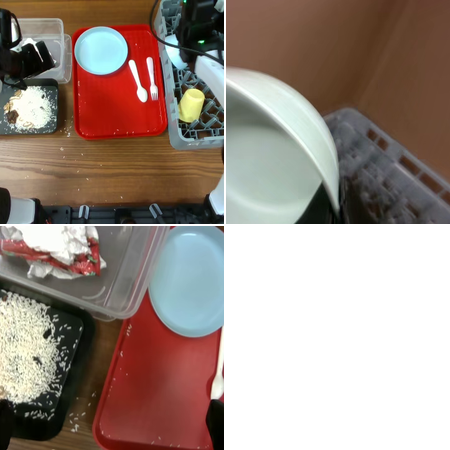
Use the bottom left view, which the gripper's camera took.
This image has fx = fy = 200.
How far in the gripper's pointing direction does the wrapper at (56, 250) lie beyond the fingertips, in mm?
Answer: Roughly 200 millimeters.
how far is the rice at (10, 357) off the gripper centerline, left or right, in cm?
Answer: 13.8 centimeters to the left.
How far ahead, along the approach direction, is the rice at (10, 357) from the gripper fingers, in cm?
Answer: Roughly 16.7 centimeters.
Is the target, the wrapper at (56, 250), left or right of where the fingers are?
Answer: Left.
